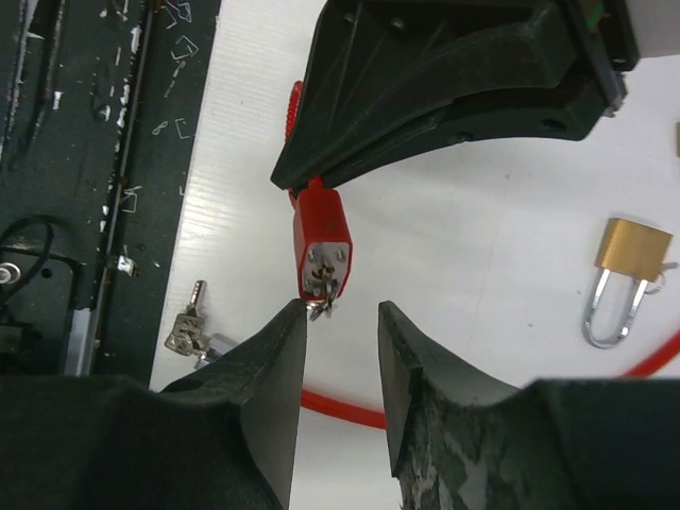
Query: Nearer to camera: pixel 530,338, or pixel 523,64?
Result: pixel 523,64
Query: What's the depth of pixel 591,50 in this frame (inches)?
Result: approx. 4.3 inches
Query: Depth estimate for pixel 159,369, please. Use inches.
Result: approx. 11.3 inches
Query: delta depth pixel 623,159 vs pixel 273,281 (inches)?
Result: approx. 2.4 inches
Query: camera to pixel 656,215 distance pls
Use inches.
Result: approx. 14.8 inches
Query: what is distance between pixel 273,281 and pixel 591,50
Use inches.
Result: approx. 9.2 inches
